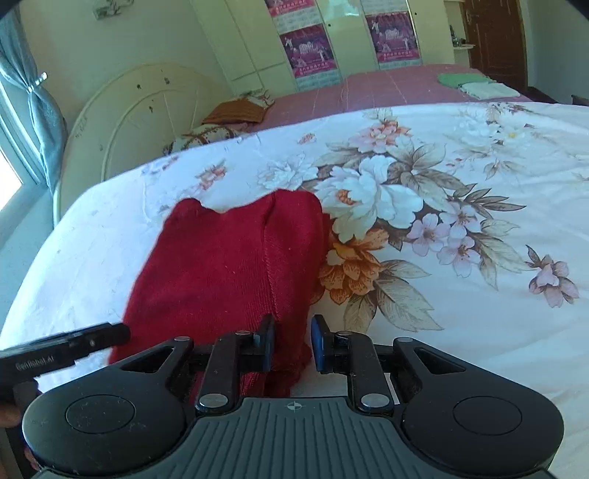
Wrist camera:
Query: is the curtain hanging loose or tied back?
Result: tied back
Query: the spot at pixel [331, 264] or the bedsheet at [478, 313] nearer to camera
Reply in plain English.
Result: Checking the spot at pixel [331, 264] against the bedsheet at [478, 313], the one with less depth is the bedsheet at [478, 313].
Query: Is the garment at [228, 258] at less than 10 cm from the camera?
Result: No
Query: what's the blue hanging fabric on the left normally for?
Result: covering a window
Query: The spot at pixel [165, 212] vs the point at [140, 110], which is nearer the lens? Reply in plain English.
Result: Between the spot at pixel [165, 212] and the point at [140, 110], the one more in the foreground is the spot at pixel [165, 212].
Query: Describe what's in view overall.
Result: A black gripper reaches over a white floral-print cloth with a red piece of fabric lying on it. Behind it are a cream rounded panel, a pink-covered surface with a few items on it, and pale cupboards with purple posters. There's a blue curtain on the left and a brown door at the back right.
